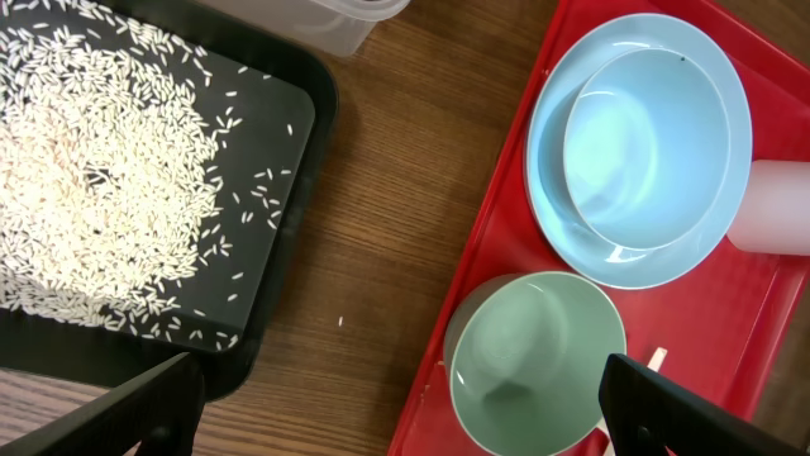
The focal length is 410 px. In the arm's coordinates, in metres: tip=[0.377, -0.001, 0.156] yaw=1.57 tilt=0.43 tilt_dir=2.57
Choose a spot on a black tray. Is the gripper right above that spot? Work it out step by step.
Black tray: pixel (99, 356)
Spot straight below the gripper: (339, 259)
Gap right in the picture ≈ -0.127 m
Gap up in the picture ≈ -0.045 m
Picture right, in the arm's axes = (cos(yaw), sin(yaw)) = (cos(1.57), sin(1.57)) = (0.001, 1.000)
Picture up, in the arm's axes = (-sin(yaw), cos(yaw)) = (-1.000, 0.001)
Move = gap right × picture right + gap up × picture up = -0.127 × (0.001, 1.000) + (-0.045) × (-1.000, 0.001) = (0.045, -0.127) m
New position = tip + move = (0.377, -0.001) + (0.045, -0.127) = (0.422, -0.128) m
Length of the move = √(0.045² + (-0.127)²) = 0.135 m
Lined up (within 0.02 m)? 0.135 ≥ 0.02, so no
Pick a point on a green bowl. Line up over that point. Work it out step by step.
Green bowl: pixel (535, 329)
Spot straight below the gripper: (339, 259)
Gap right in the picture ≈ 0.138 m
Gap up in the picture ≈ -0.056 m
Picture right, in the arm's axes = (cos(yaw), sin(yaw)) = (cos(1.57), sin(1.57)) = (0.001, 1.000)
Picture up, in the arm's axes = (-sin(yaw), cos(yaw)) = (-1.000, 0.001)
Move = gap right × picture right + gap up × picture up = 0.138 × (0.001, 1.000) + (-0.056) × (-1.000, 0.001) = (0.056, 0.138) m
New position = tip + move = (0.377, -0.001) + (0.056, 0.138) = (0.433, 0.137) m
Length of the move = √(0.056² + 0.138²) = 0.149 m
Lined up to begin with (within 0.02 m)? 0.149 ≥ 0.02, so no
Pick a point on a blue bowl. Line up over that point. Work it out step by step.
Blue bowl: pixel (646, 156)
Spot straight below the gripper: (339, 259)
Gap right in the picture ≈ 0.217 m
Gap up in the picture ≈ 0.068 m
Picture right, in the arm's axes = (cos(yaw), sin(yaw)) = (cos(1.57), sin(1.57)) = (0.001, 1.000)
Picture up, in the arm's axes = (-sin(yaw), cos(yaw)) = (-1.000, 0.001)
Move = gap right × picture right + gap up × picture up = 0.217 × (0.001, 1.000) + 0.068 × (-1.000, 0.001) = (-0.068, 0.217) m
New position = tip + move = (0.377, -0.001) + (-0.068, 0.217) = (0.309, 0.216) m
Length of the move = √((-0.068)² + 0.217²) = 0.227 m
Lined up to begin with (within 0.02 m)? 0.227 ≥ 0.02, so no
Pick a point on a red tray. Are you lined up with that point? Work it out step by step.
Red tray: pixel (715, 316)
Spot straight below the gripper: (339, 259)
Gap right in the picture ≈ 0.308 m
Gap up in the picture ≈ -0.059 m
Picture right, in the arm's axes = (cos(yaw), sin(yaw)) = (cos(1.57), sin(1.57)) = (0.001, 1.000)
Picture up, in the arm's axes = (-sin(yaw), cos(yaw)) = (-1.000, 0.001)
Move = gap right × picture right + gap up × picture up = 0.308 × (0.001, 1.000) + (-0.059) × (-1.000, 0.001) = (0.059, 0.308) m
New position = tip + move = (0.377, -0.001) + (0.059, 0.308) = (0.436, 0.307) m
Length of the move = √(0.059² + 0.308²) = 0.314 m
Lined up (within 0.02 m)? 0.314 ≥ 0.02, so no
